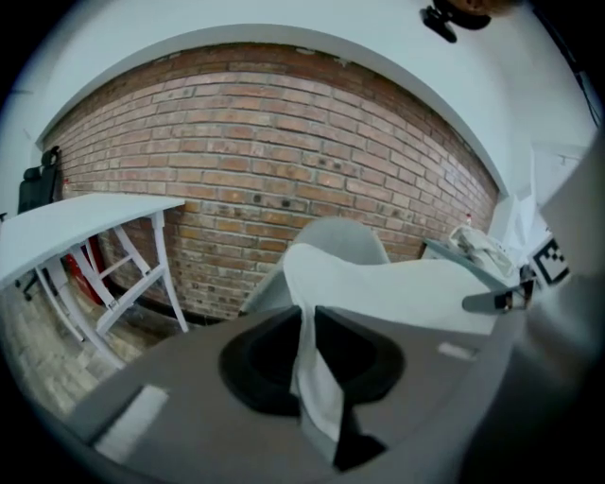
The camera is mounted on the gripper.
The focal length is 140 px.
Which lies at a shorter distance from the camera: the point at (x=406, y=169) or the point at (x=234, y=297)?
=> The point at (x=406, y=169).
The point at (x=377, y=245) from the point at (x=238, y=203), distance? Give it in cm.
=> Approximately 51.4 centimetres.
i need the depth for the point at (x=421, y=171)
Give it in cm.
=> Approximately 54.6 centimetres.
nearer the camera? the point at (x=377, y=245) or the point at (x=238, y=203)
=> The point at (x=377, y=245).
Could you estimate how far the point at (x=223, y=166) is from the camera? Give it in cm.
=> Approximately 45.1 centimetres.
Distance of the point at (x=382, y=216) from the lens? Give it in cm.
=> Approximately 60.1 centimetres.
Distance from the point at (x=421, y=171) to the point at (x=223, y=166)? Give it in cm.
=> Approximately 87.9 centimetres.
